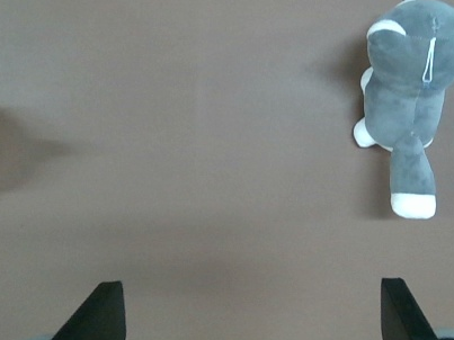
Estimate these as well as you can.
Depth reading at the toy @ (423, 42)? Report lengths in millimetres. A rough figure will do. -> 469
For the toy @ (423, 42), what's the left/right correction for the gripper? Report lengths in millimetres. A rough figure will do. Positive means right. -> +166
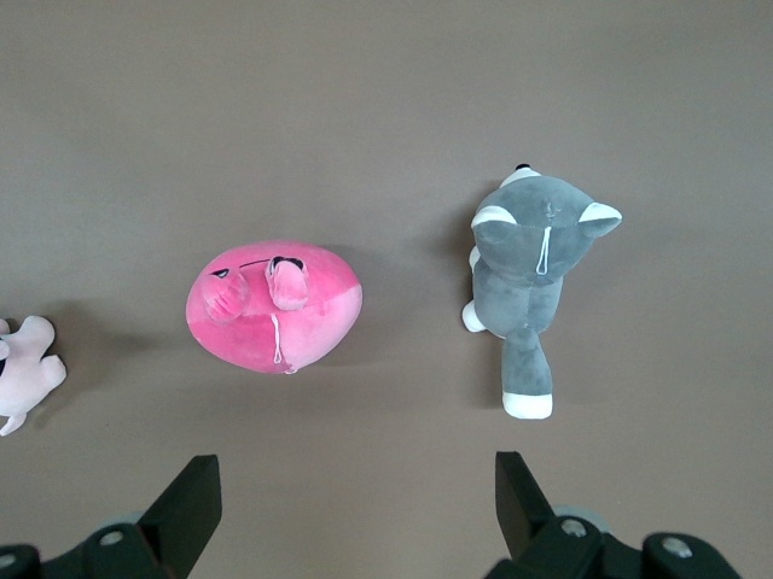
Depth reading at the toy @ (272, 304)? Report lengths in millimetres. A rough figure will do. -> 441
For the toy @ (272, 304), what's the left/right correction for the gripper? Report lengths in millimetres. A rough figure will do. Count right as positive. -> -97
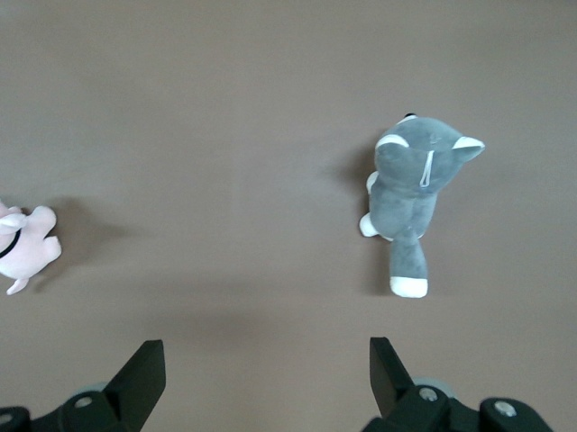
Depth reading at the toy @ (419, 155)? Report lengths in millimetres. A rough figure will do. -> 453
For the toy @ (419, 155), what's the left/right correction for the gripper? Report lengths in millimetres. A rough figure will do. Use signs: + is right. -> +182
